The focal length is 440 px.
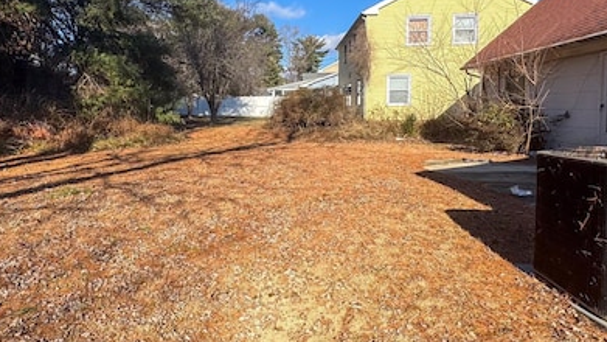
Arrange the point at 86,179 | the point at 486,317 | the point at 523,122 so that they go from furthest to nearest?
the point at 523,122
the point at 86,179
the point at 486,317

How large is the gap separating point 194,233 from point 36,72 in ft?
36.0

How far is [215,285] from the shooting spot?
10.6 ft

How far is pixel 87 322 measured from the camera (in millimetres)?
2684

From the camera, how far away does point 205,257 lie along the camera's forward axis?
3708mm

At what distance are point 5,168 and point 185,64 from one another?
14675 mm

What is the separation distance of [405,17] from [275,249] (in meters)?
14.9

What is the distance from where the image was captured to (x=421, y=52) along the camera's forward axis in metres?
16.8

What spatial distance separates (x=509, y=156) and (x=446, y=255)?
7.33 m

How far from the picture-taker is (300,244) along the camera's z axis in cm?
399

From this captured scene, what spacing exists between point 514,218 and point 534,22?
9.59 m

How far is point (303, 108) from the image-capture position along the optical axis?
14.3 metres

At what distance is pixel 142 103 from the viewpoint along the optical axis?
12.7 m

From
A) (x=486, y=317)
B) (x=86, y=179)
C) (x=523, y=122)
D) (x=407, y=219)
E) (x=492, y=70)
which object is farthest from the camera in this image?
(x=492, y=70)

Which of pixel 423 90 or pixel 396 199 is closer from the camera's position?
pixel 396 199

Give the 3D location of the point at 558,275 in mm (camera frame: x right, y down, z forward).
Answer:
(1739, 711, 3357)

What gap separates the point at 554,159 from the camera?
342 cm

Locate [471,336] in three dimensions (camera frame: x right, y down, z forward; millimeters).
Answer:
(949, 946, 2763)

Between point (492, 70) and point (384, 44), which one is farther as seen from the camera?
point (384, 44)

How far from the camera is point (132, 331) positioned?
263 cm

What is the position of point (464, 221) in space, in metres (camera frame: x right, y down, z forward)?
(1.65, 0.51, 4.88)

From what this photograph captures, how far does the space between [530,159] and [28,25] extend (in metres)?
12.8

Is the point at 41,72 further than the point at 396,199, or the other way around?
the point at 41,72
